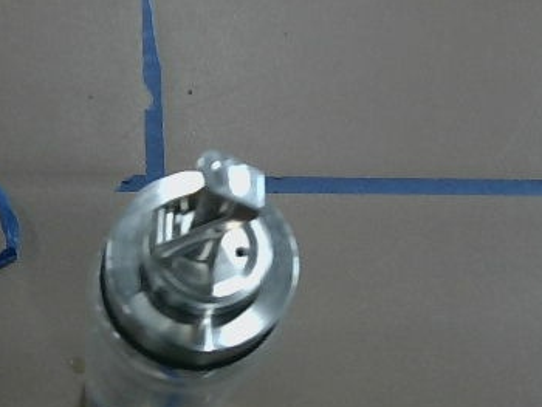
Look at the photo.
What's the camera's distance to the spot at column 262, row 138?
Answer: Roughly 404 millimetres.
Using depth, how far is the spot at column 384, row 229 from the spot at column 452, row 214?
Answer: Roughly 43 millimetres.
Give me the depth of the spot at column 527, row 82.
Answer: Roughly 464 millimetres.
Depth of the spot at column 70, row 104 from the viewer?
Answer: Roughly 387 millimetres.
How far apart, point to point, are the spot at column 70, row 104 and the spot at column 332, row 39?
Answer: Roughly 163 millimetres.
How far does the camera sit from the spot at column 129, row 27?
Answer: Roughly 416 millimetres.
